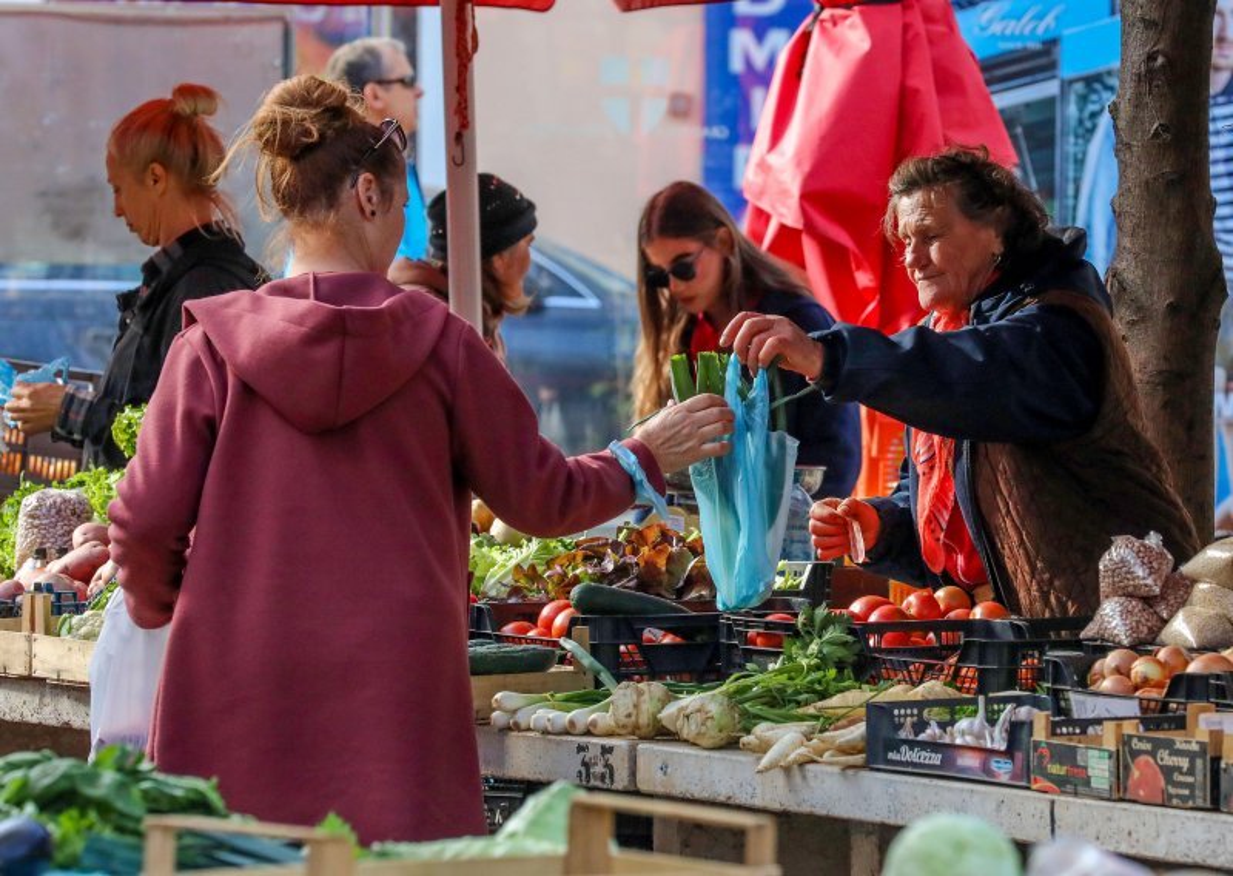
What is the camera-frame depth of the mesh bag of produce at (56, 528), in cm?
1035.7
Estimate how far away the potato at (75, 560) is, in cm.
967.2
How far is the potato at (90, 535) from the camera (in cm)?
995.5
